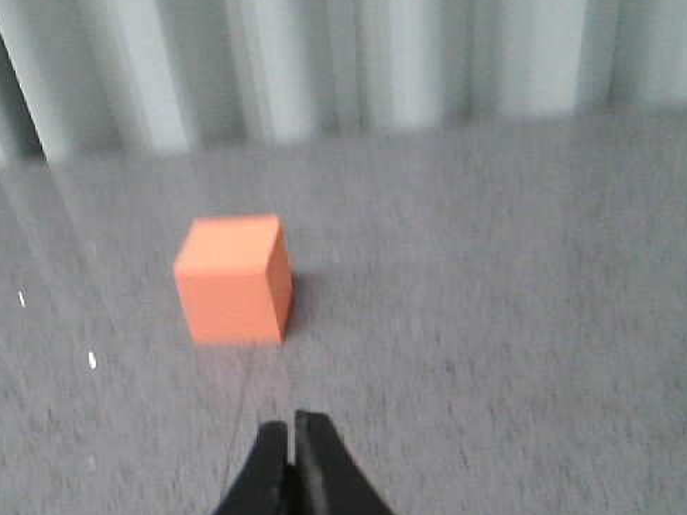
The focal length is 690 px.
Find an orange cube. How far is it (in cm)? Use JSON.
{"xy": [233, 268], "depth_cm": 42.7}
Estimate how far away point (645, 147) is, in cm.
60.0
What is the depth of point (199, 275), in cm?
43.2
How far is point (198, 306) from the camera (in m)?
0.447
